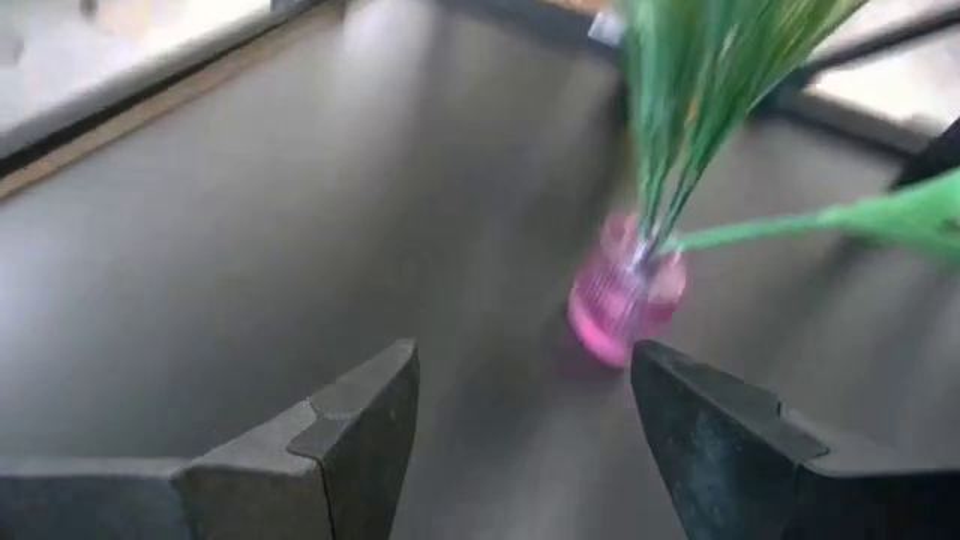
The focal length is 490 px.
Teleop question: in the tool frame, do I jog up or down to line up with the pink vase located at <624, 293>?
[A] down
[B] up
[A]
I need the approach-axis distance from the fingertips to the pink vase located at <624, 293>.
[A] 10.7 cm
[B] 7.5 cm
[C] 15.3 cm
[C]
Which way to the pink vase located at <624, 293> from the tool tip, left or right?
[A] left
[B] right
[B]
